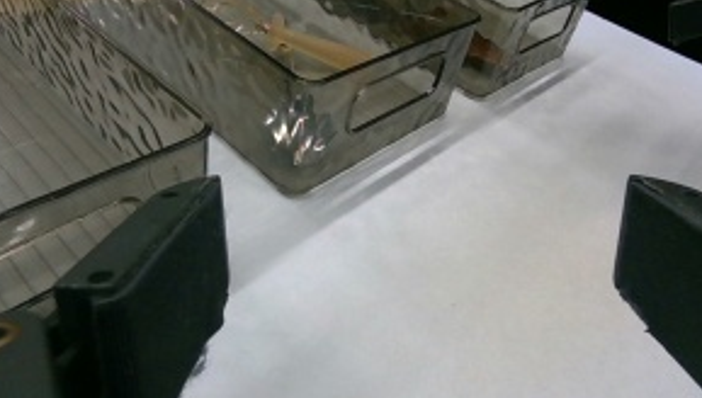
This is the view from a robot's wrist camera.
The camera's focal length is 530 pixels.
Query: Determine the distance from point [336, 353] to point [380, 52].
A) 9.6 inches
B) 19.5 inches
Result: A
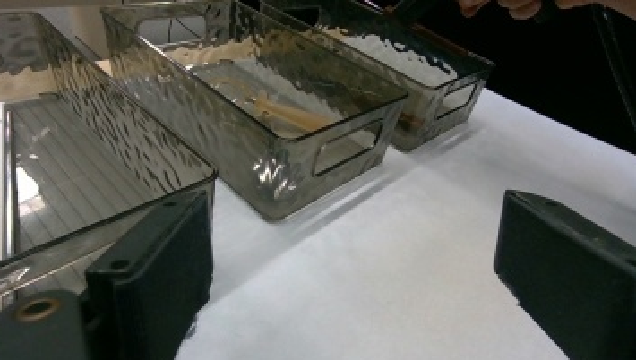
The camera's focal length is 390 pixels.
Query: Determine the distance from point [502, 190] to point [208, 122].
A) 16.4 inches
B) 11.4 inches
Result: B
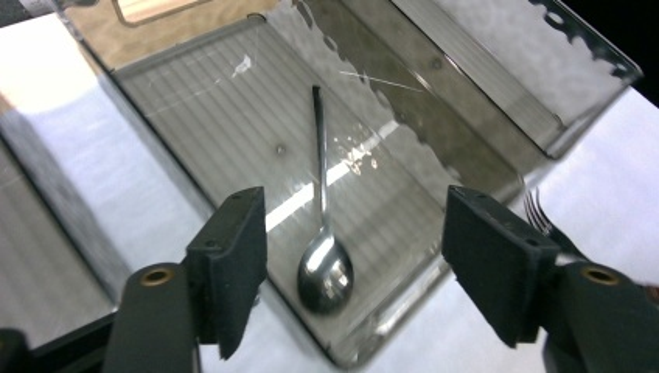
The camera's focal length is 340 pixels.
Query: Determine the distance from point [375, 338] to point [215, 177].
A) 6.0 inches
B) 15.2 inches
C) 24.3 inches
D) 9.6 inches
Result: A
